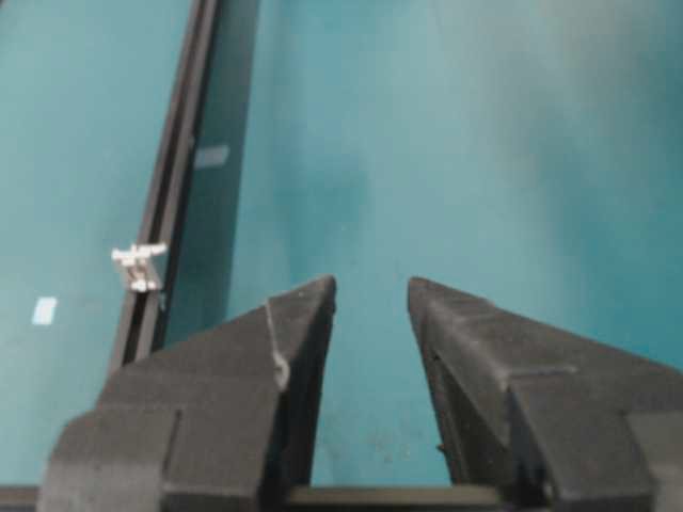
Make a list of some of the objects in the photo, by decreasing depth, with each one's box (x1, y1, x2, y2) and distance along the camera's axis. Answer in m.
1. black metal rail: [109, 0, 219, 373], 0.351 m
2. white plastic clip: [112, 243, 168, 293], 0.350 m

